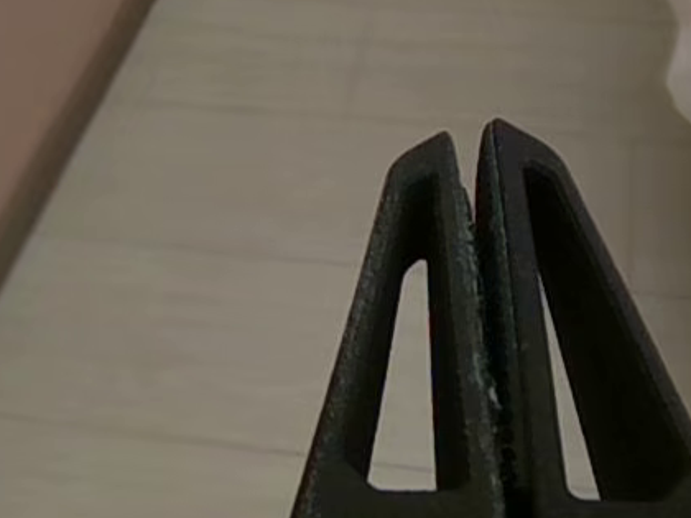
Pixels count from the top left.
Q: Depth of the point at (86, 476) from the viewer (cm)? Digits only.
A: 85.6
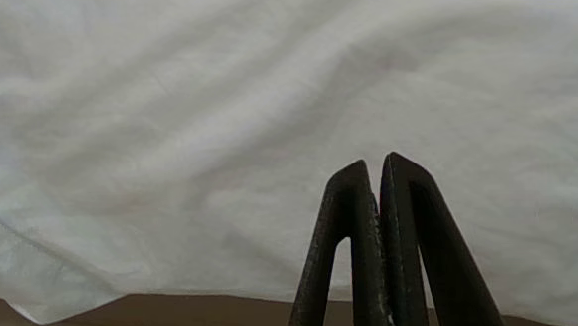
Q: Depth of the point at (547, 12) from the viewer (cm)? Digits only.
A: 35.3
